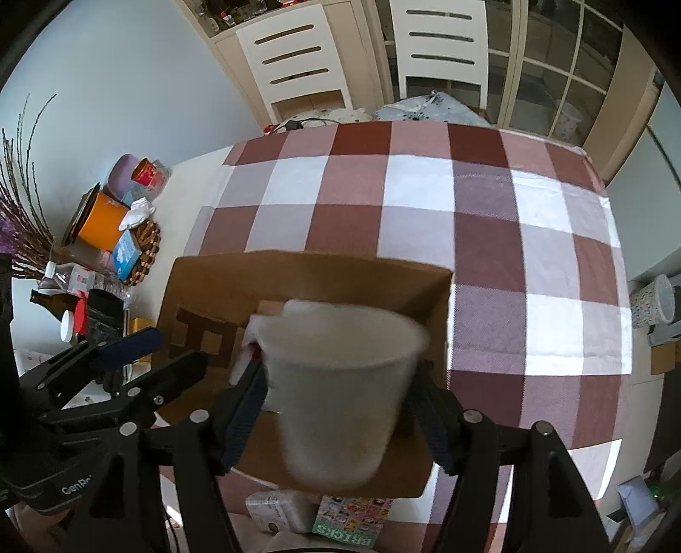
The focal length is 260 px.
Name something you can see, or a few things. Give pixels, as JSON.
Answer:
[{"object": "blurred white paper cup", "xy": [340, 383]}, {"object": "orange container", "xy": [101, 221]}]

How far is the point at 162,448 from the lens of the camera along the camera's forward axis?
2.33 inches
